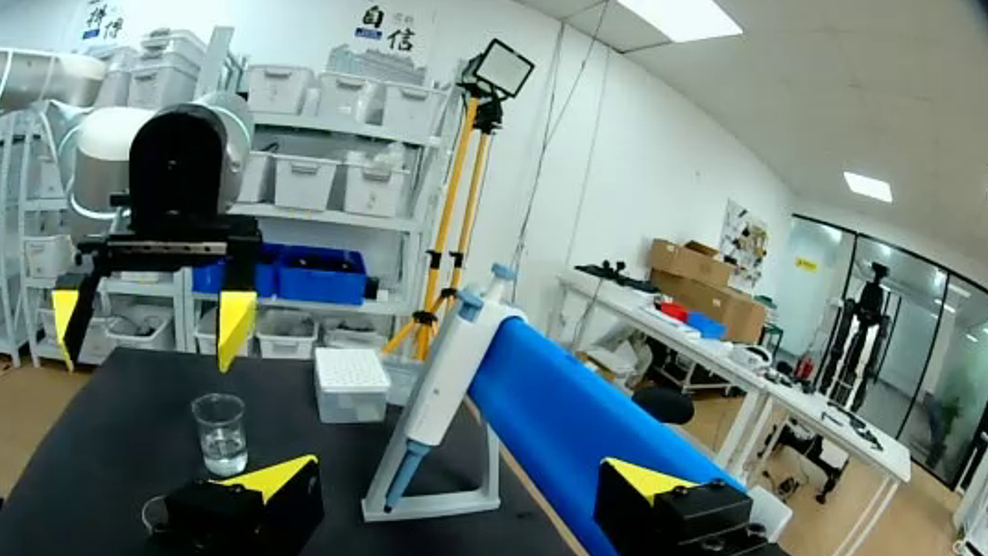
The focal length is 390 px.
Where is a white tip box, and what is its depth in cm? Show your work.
Location: (351, 386)
Edge pixels: (314, 385), (390, 385)
Span in pixels = 390 - 314 = 76 px
Physical span: about 11.2 cm
Distance = focal length * physical span / span in pixels = 390 * 11.2 / 76 = 57.5 cm
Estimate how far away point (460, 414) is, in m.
0.64
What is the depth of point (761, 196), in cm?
348.7
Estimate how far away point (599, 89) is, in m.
2.42
